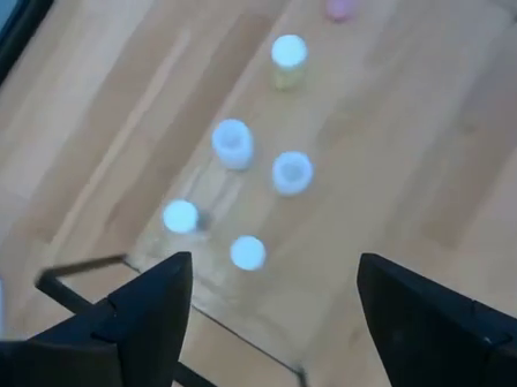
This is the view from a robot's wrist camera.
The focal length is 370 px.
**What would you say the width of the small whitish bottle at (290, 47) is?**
2.5 centimeters.

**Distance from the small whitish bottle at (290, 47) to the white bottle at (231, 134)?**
8.5 centimeters.

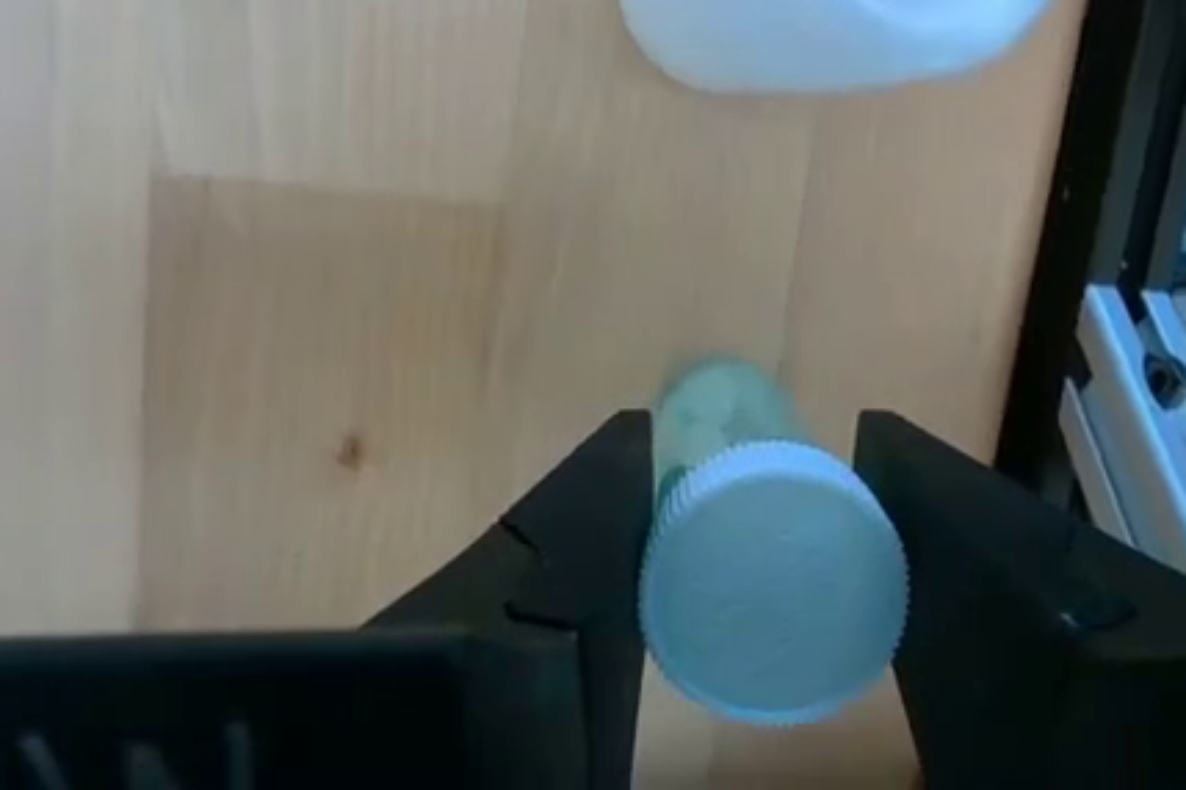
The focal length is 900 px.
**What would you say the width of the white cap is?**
2.5 centimeters.

